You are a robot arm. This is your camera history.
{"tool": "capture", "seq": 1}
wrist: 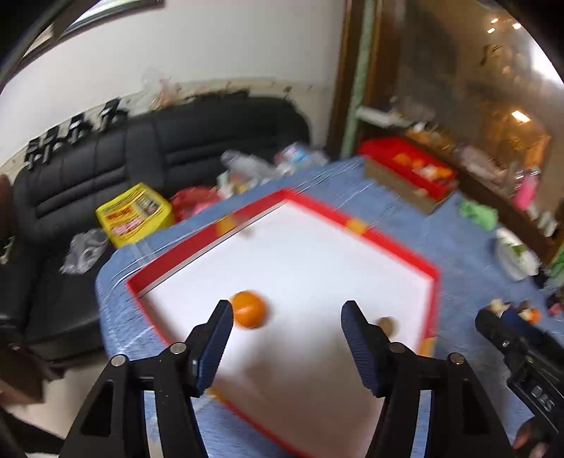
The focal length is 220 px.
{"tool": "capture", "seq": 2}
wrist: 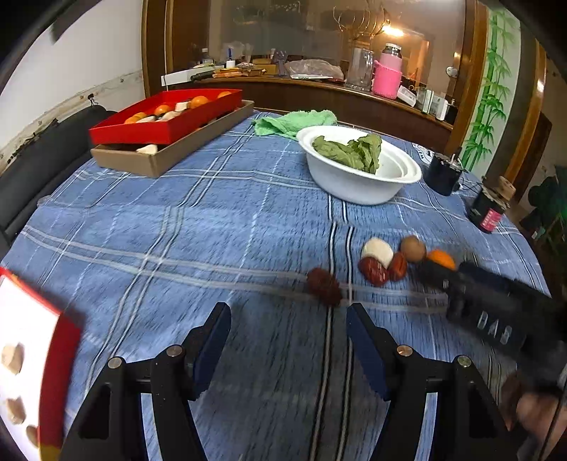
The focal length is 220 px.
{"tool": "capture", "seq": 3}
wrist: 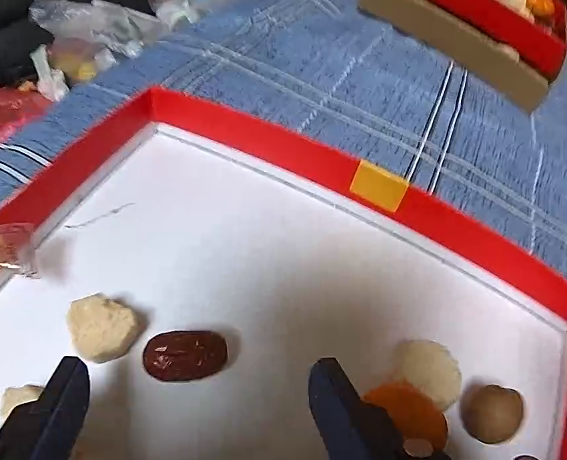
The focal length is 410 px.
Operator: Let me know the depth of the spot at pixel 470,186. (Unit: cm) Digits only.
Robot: 23.2
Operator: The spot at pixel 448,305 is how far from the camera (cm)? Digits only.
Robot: 17.3
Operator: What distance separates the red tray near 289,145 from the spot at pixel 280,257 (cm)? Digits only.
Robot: 5.4
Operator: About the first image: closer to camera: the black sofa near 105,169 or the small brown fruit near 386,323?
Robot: small brown fruit
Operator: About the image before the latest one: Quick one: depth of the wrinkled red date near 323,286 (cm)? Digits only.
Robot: 14.5
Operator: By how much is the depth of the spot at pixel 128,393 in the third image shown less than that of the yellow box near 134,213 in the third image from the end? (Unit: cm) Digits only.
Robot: 50.6
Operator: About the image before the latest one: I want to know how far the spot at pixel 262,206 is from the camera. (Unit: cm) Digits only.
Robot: 21.5
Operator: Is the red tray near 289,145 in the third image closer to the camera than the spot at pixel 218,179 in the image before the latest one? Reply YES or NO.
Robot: YES
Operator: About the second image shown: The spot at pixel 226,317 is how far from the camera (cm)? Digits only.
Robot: 10.6
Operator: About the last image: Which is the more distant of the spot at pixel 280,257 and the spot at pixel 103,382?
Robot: spot at pixel 280,257
